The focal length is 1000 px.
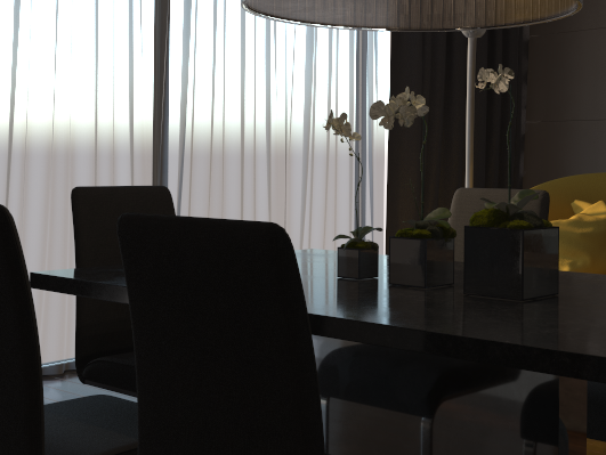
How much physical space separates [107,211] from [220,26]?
287cm

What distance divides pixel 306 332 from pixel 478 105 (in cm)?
625

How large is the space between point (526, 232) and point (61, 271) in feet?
3.93

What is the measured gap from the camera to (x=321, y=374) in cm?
253

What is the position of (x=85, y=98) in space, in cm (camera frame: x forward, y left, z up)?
(499, 107, 64)

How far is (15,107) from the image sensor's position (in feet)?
15.5

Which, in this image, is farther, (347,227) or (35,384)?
(347,227)

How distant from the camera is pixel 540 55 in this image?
25.9 ft

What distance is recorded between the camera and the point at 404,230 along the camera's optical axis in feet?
7.65

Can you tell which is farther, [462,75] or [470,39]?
[462,75]

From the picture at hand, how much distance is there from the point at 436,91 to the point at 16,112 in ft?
10.5

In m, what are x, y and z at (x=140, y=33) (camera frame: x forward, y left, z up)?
(5.23, 0.84, 1.01)

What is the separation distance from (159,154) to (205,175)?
355mm

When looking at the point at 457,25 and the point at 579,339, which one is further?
the point at 457,25

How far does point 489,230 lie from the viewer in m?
2.13

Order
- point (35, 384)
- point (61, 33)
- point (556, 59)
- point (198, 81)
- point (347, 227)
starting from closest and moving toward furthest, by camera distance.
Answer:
point (35, 384)
point (61, 33)
point (198, 81)
point (347, 227)
point (556, 59)

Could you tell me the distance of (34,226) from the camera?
4818 mm

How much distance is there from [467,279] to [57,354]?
3200mm

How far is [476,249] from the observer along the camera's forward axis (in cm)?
216

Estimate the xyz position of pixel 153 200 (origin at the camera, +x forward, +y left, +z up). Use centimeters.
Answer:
(322, 47, 9)

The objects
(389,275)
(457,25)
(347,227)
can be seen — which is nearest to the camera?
(389,275)

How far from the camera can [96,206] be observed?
306 centimetres

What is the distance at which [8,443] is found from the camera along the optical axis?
1908mm
